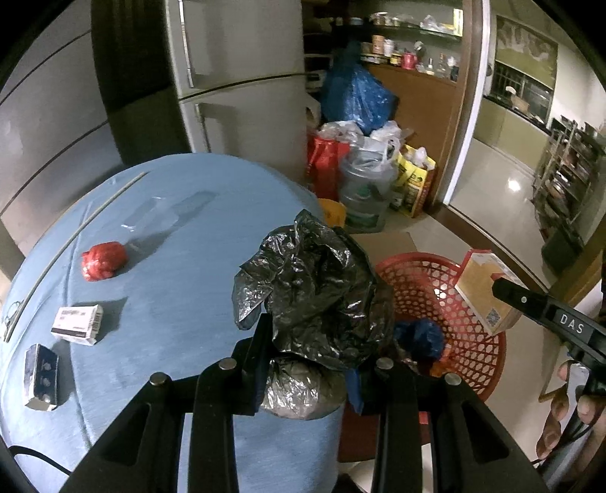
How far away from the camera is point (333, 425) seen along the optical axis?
0.152m

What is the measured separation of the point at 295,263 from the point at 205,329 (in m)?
0.154

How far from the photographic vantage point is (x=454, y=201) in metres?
1.350

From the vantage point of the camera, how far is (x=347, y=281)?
0.097 m

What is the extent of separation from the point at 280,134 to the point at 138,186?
646 mm

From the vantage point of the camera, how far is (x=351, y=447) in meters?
0.263

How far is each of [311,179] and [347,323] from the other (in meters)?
1.116

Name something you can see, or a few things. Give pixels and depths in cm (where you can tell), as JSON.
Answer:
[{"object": "blue cloth", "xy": [182, 288], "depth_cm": 23.8}, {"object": "dark blue box", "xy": [41, 372]}, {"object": "white box", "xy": [78, 324]}, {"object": "crumpled black plastic bag", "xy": [314, 296], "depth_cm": 9.3}, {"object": "red wad", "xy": [103, 261], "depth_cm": 22.5}]

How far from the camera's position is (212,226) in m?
0.303

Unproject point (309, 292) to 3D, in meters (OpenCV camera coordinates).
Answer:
(0.003, 0.013, 0.093)

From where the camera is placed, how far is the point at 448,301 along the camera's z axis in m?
0.332

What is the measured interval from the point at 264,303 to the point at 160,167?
1.808 feet

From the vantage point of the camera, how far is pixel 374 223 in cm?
104.9

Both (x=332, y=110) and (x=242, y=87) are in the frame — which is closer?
(x=242, y=87)

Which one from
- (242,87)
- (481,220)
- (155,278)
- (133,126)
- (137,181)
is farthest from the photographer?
(481,220)

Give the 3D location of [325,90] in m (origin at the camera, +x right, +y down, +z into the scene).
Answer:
(0.138, -0.981, 1.085)

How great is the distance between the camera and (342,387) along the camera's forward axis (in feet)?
0.312

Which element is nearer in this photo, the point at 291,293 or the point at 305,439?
the point at 291,293
